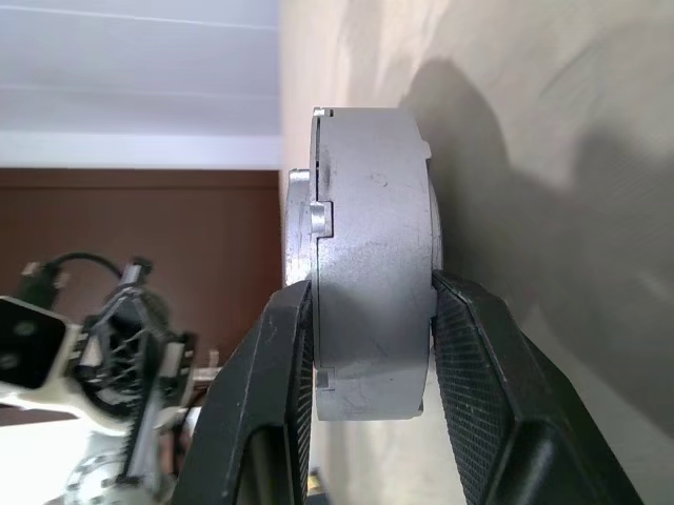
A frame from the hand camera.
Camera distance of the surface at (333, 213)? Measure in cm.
About 9.0 centimeters.
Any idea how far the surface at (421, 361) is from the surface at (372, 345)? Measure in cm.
About 1.2 centimeters.
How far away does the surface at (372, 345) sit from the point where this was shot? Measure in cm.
About 9.0 centimeters.
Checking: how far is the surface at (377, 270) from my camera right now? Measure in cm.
About 8.8 centimeters.
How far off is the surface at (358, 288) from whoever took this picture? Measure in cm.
About 8.8 centimeters.
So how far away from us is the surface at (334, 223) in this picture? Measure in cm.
About 9.0 centimeters.
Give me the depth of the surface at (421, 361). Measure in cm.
About 9.2 centimeters.
